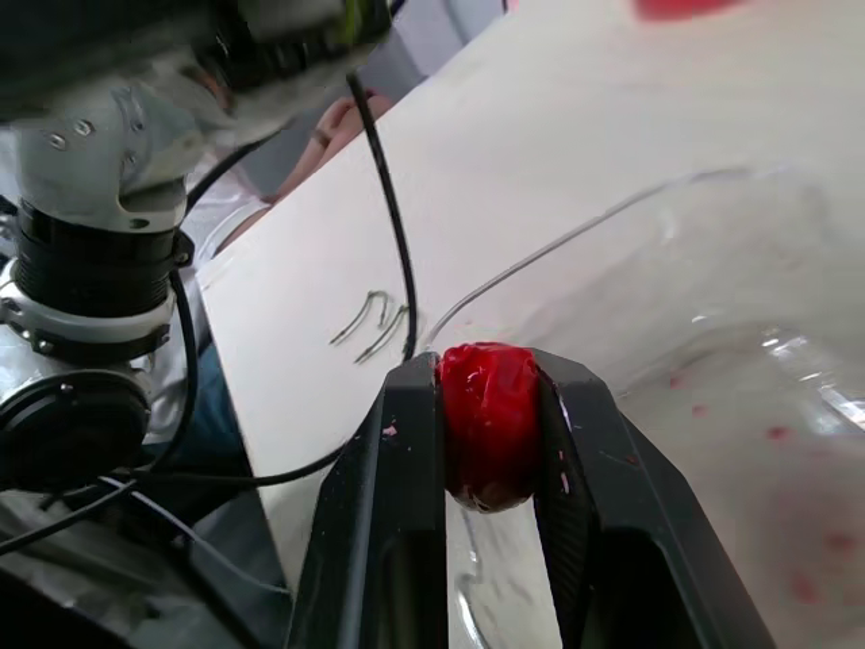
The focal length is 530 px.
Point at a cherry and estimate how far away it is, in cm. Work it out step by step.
Pixel: (487, 426)
Edge pixels: (488, 342), (492, 511)
Apparent size = sqrt((492 - 488)^2 + (511 - 342)^2) = 169 px
True size: about 2.6 cm
Distance from the camera = focal length * true size / apparent size = 530 * 2.6 / 169 = 8.2 cm
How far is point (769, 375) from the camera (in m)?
0.205
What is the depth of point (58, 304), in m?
0.222
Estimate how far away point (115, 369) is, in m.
0.243
